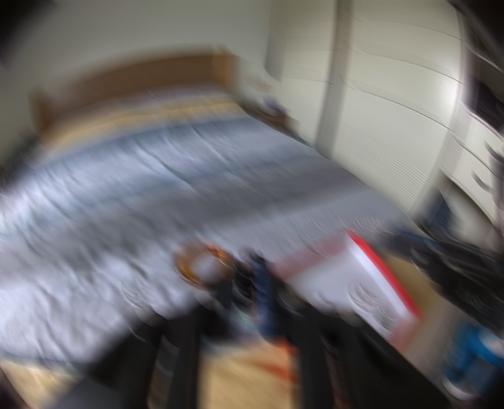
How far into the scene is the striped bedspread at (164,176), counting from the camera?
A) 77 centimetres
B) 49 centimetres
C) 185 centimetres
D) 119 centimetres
B
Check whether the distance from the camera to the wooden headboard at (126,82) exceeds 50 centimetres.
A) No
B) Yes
B
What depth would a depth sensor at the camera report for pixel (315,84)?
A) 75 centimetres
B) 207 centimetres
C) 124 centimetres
C
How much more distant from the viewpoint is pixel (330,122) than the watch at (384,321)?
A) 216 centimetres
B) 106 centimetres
B
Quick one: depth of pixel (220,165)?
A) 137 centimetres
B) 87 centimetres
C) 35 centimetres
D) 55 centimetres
D
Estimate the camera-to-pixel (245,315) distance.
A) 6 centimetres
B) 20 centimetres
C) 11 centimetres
C
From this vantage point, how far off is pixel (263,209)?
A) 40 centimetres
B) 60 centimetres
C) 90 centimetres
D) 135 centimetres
A
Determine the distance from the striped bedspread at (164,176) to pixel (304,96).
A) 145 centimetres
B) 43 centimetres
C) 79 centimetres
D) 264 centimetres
A
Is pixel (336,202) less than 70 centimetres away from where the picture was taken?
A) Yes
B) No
A
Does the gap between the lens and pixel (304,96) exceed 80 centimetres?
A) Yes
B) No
A
